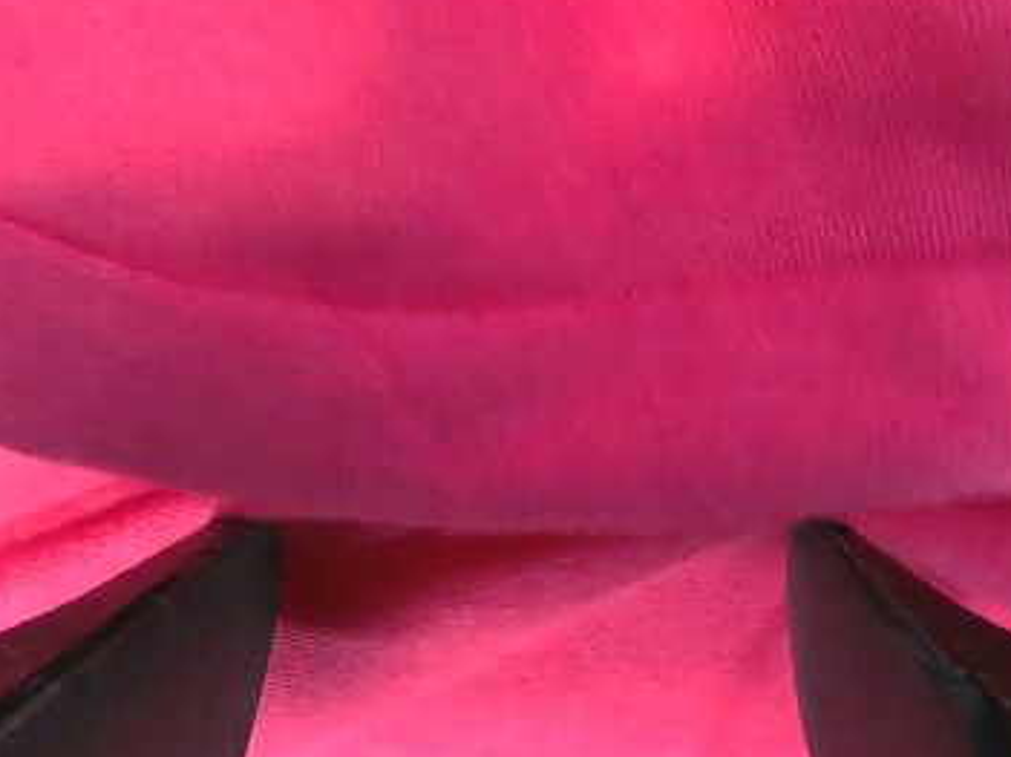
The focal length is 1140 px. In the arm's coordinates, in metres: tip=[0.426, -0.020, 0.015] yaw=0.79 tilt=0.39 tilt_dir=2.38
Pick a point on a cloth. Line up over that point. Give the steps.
Cloth: at (554, 151)
Spot straight below the gripper: (526, 531)
Error right in the picture ≈ 0.005 m
Error up in the picture ≈ 0.054 m
Picture right, in the arm's axes = (cos(yaw), sin(yaw)) = (cos(0.79), sin(0.79)) = (0.704, 0.710)
Picture up, in the arm's axes = (-sin(yaw), cos(yaw)) = (-0.710, 0.704)
Move = error right × picture right + error up × picture up = 0.005 × (0.704, 0.710) + 0.054 × (-0.710, 0.704) = (-0.035, 0.042) m
Goal = tip + move = (0.426, -0.020) + (-0.035, 0.042) = (0.391, 0.022) m
Distance to move = √((-0.035)² + 0.042²) = 0.055 m
Lined up before moving (within 0.02 m)? 0.055 ≥ 0.02, so no
